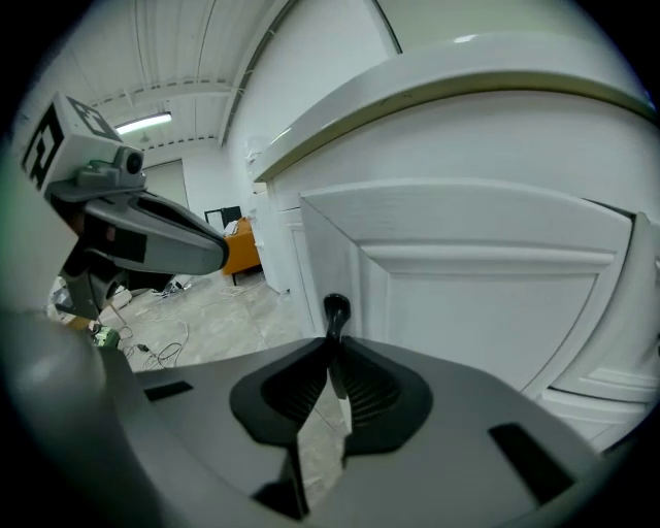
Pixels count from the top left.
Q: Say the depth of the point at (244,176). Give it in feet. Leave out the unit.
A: 7.3
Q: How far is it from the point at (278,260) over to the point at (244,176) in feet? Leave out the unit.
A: 6.5
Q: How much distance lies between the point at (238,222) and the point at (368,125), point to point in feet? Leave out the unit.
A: 10.6
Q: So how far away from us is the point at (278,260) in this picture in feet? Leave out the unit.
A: 4.2
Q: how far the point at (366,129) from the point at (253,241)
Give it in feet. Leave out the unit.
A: 6.0
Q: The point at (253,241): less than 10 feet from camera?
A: Yes
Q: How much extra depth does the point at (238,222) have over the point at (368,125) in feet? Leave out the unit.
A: 8.4
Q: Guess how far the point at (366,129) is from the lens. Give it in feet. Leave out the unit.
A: 0.5
